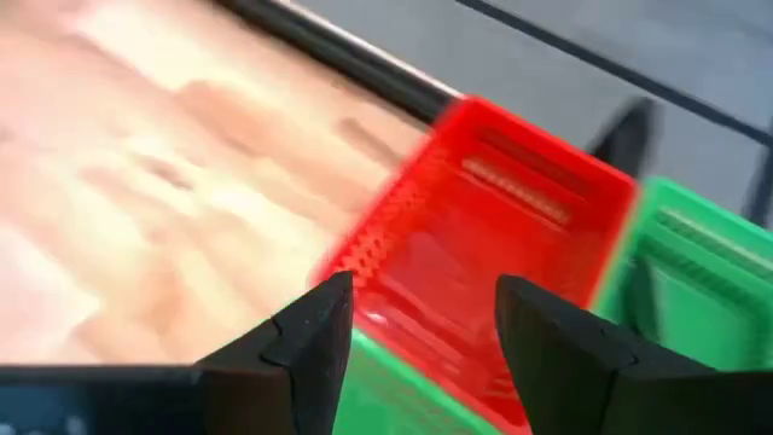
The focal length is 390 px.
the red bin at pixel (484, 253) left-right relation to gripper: right
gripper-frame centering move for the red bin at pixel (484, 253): 0.05 m to the right / 0.05 m down
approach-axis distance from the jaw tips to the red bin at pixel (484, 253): 0.13 m
